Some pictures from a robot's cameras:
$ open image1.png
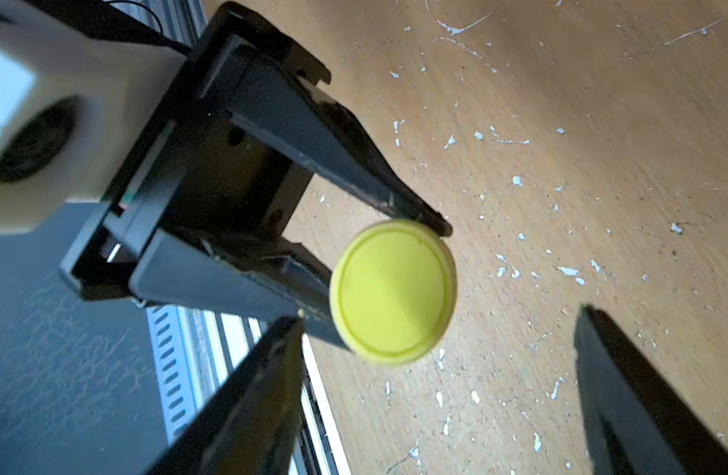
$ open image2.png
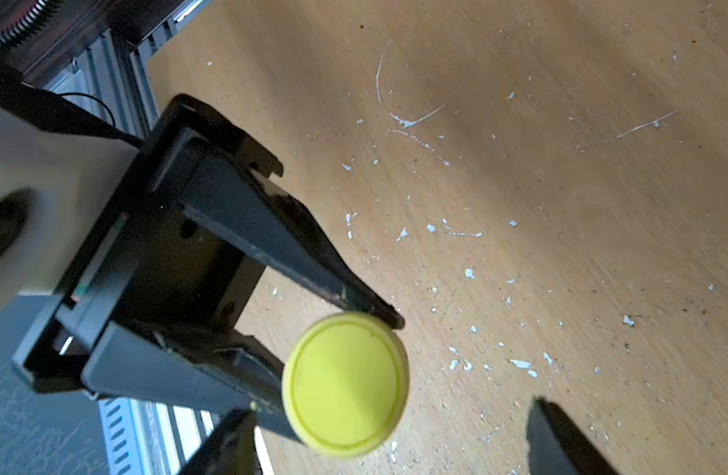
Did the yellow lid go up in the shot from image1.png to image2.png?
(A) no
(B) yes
(A) no
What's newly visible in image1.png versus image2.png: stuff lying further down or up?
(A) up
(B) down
(B) down
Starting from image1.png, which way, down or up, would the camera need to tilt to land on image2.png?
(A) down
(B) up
(B) up
